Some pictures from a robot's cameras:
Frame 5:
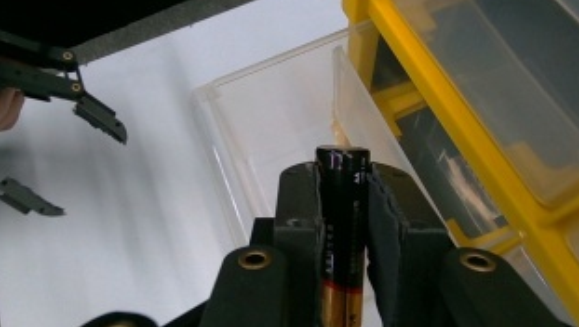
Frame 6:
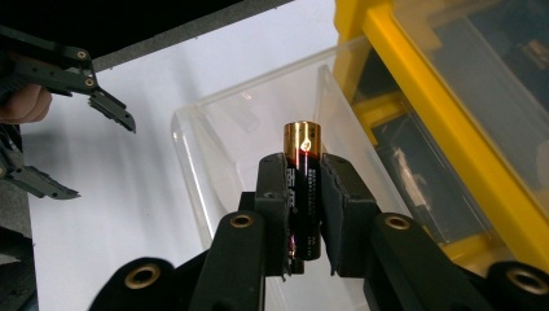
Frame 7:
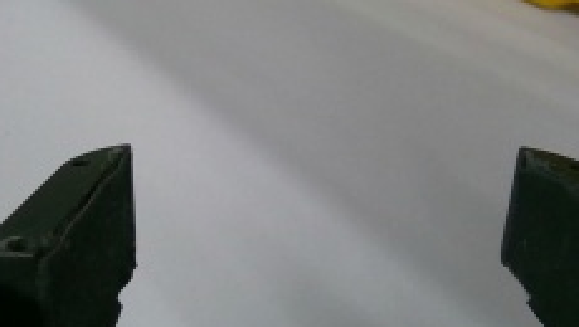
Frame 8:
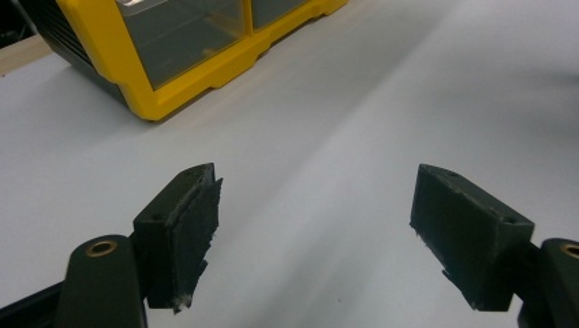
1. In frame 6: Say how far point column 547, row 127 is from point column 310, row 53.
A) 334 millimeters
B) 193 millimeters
A
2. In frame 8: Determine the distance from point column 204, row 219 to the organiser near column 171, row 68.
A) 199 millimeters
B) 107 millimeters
A
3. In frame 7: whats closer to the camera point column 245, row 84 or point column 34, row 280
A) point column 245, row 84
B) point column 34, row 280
B
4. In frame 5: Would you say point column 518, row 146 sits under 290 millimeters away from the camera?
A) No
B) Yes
B
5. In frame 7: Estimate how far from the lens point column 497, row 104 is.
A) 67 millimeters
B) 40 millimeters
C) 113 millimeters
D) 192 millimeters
D
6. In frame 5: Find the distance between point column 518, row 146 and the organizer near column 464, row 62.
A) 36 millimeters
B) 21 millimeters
A
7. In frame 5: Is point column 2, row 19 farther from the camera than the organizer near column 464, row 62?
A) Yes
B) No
A
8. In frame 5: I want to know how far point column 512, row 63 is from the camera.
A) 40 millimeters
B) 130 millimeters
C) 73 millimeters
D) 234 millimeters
B
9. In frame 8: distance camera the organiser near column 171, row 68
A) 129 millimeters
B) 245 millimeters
B
